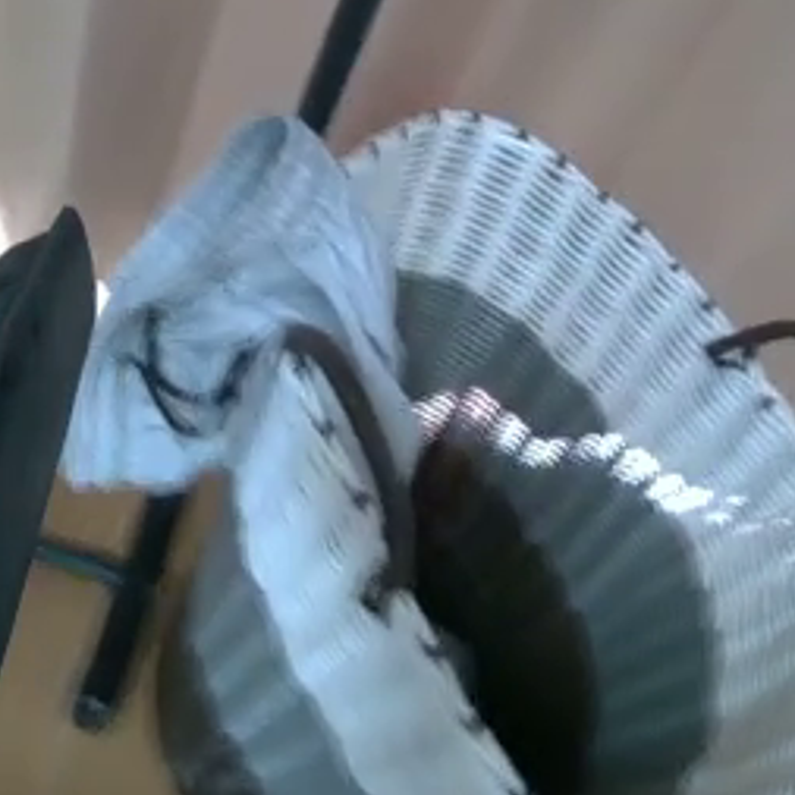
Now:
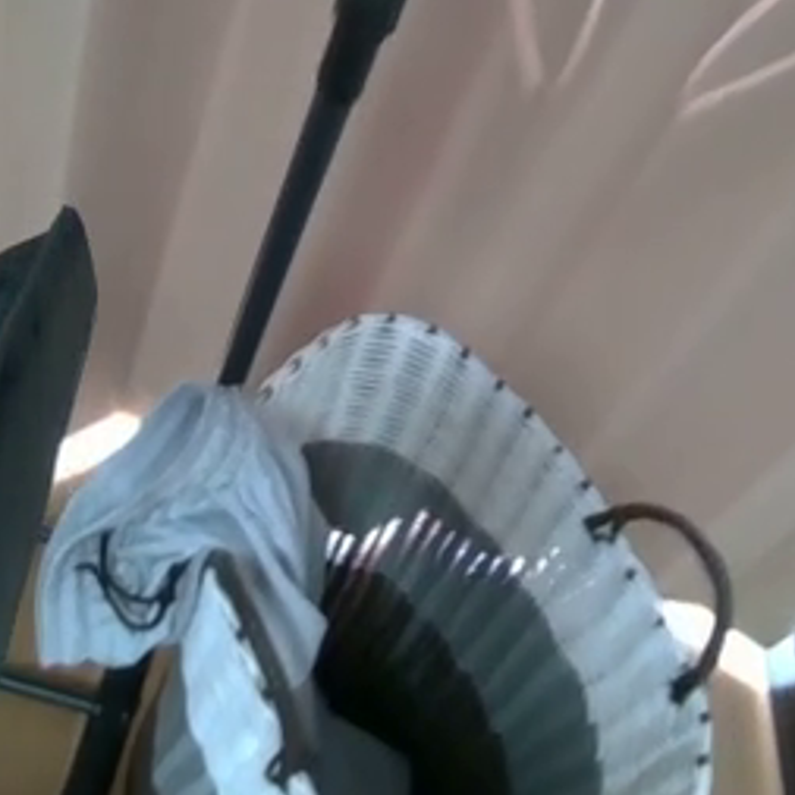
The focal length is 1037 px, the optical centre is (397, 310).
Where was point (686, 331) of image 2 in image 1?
out of view
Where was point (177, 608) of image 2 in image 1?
[240, 413]
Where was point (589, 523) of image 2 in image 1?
[711, 349]
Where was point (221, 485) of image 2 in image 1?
[304, 244]
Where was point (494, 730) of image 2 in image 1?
[572, 607]
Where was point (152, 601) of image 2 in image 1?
[208, 403]
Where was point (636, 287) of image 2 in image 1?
[758, 94]
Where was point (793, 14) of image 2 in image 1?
out of view
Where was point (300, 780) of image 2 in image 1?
[403, 601]
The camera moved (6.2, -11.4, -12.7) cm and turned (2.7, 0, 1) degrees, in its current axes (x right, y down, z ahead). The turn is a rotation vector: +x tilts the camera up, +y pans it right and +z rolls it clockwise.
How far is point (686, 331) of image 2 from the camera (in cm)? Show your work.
Same point in image 1: out of view, so can't triangulate
Depth ~ 97.2 cm
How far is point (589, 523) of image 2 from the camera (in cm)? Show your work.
Same point in image 1: (711, 349)
Lens distortion: small
Without the rotation = (711, 349) rotated by (-2.7, 0, -1) degrees = (713, 393)
Parallax in y = 393 - 523 = -130 px
Pixels from centre = 393 - 310 = 83 px
Depth = (focal length * move down - pixels from centre * move ahead) / parallax = (1037 * (-11.4) - 83 * (-12.7)) / (-130) = (-11821.8 - (-1054.1)) / (-130) = -10767.7 / (-130) = 82.8 cm
